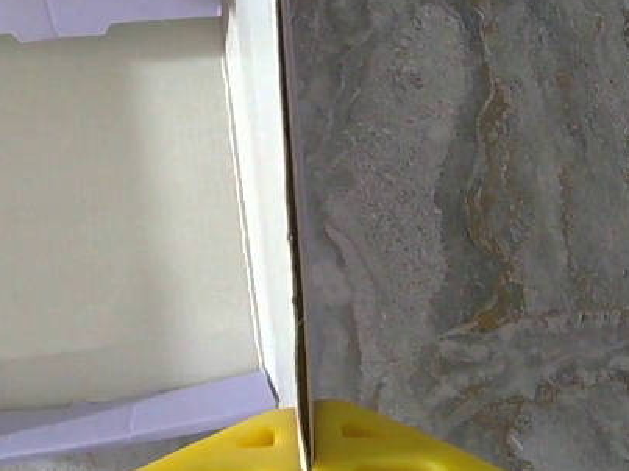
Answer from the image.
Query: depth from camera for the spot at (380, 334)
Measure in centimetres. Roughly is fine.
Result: 30
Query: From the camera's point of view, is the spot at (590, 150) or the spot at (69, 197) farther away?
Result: spot at (590, 150)
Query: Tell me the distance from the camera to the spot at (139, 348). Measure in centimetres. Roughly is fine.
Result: 28
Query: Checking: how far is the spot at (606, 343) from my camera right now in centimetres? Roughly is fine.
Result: 32
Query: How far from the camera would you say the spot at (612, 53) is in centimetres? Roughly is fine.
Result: 32
